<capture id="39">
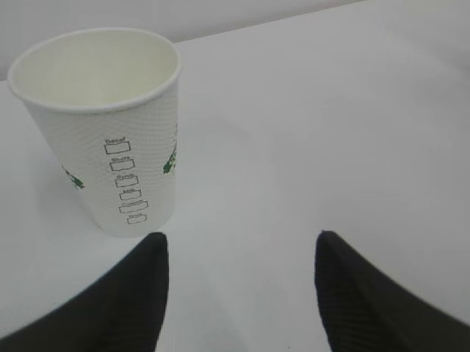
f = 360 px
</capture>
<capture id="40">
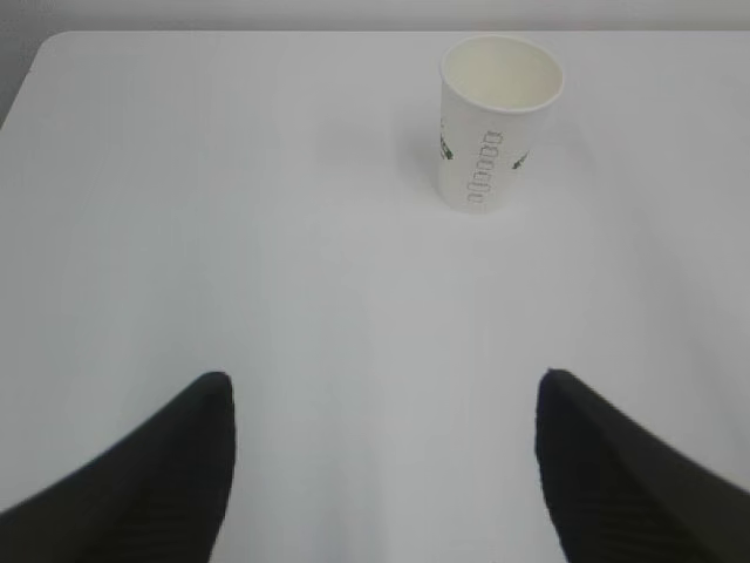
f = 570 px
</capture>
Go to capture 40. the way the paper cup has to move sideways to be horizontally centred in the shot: left.
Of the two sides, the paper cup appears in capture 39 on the left.
